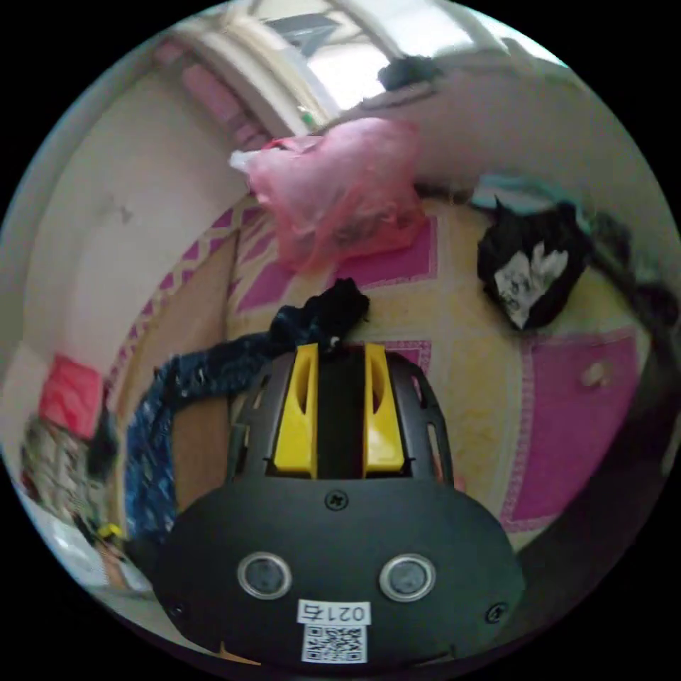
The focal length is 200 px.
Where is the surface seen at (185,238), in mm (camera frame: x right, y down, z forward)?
(-1499, -1018, 1377)

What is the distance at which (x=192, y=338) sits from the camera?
0.71m

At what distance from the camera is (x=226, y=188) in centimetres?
123.6

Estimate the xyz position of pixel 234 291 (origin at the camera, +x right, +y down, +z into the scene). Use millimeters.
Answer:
(-422, -213, 690)

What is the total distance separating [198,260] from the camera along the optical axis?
1.56 m

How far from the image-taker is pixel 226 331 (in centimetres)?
57.2

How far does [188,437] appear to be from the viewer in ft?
1.43

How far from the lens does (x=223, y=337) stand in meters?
0.56

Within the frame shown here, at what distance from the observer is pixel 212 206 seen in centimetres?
129.4

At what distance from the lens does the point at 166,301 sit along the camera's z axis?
5.393ft

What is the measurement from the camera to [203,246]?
4.905 ft
